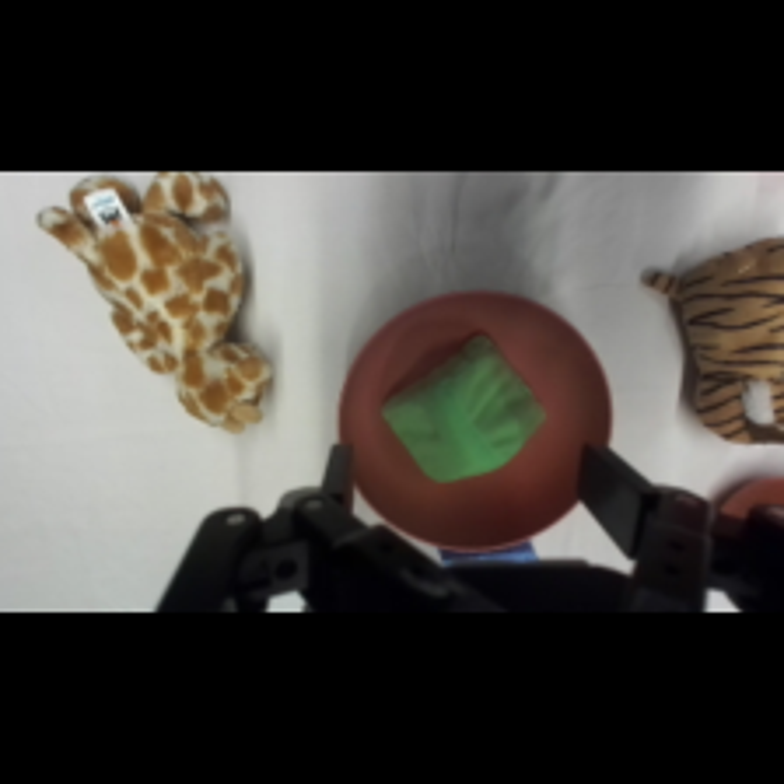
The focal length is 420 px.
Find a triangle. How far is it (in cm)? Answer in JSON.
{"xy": [467, 414], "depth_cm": 27.0}
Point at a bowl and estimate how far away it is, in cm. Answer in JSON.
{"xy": [379, 379], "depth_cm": 30.3}
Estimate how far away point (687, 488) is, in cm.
33.2
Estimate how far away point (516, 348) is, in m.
0.296
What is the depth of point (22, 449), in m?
0.352
